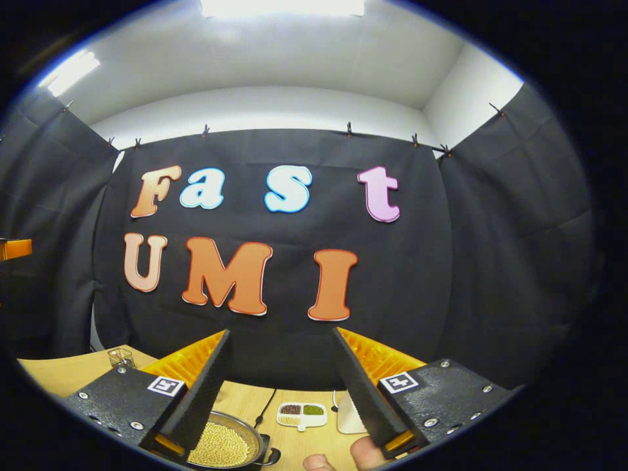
Please tell me the depth of point <256, 186> as seen from the camera.
Options: 242.8 cm | 79.0 cm | 138.5 cm
Answer: 79.0 cm
Please tell me the depth of point <258, 169> as seen from the camera.
Options: 166.0 cm | 80.8 cm
Answer: 80.8 cm
Please tell me the depth of point <384, 163> as seen from the camera.
Options: 50.8 cm | 242.9 cm | 144.2 cm | 85.6 cm
Answer: 85.6 cm
Please tell me the depth of point <318, 282> as seen from the camera.
Options: 74.0 cm | 44.0 cm
Answer: 74.0 cm
